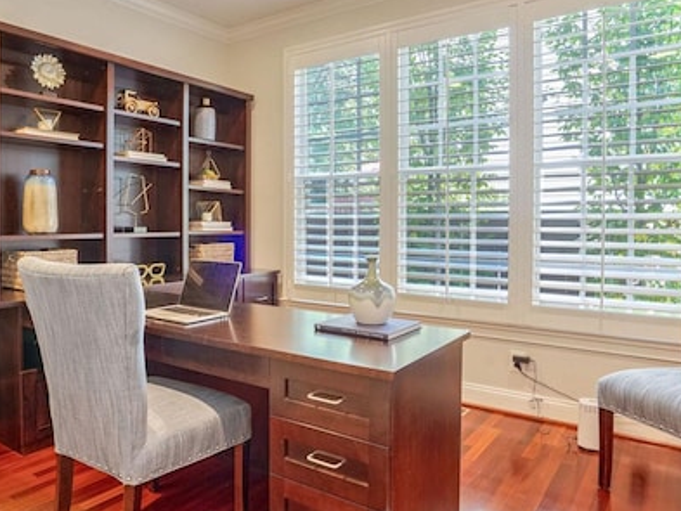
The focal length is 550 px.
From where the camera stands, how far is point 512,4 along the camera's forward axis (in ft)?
10.4

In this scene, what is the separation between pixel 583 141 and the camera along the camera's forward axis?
3.00 m

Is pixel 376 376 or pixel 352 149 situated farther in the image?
pixel 352 149

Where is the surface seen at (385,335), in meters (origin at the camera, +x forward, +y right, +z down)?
(1.79, 0.14, 0.25)

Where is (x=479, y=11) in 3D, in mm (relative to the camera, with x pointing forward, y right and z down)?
(3271, 816, -1457)

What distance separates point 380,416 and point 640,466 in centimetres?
183

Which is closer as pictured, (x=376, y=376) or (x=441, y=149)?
(x=376, y=376)

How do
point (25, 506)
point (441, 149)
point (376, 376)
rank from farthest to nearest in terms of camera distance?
point (441, 149) → point (25, 506) → point (376, 376)

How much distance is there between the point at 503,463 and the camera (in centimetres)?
269

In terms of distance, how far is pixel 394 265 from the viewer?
363 cm

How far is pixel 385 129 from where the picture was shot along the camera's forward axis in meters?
3.62

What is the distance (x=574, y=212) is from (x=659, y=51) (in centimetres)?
87

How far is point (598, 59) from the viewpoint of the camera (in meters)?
2.91

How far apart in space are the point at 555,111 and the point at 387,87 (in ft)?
3.49

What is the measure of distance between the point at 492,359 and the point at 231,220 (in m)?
2.21

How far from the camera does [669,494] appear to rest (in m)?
2.42

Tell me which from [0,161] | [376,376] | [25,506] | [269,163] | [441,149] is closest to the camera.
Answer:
[376,376]

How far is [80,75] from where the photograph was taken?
3.25 m

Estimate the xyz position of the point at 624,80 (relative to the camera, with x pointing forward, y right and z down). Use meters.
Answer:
(2.86, 1.43, -0.89)

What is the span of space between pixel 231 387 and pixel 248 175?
224 centimetres

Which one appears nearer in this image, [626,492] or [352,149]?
[626,492]

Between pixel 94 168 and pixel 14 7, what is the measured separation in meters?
1.01

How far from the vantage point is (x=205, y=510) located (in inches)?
85.1
